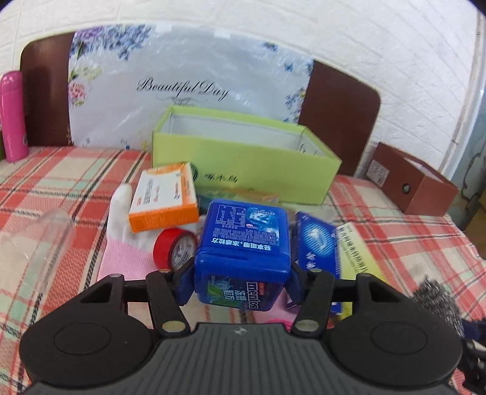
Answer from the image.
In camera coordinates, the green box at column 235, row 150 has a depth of 28.9 cm.
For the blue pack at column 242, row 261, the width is 4.9 cm.
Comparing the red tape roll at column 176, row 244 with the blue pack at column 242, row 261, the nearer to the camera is the blue pack.
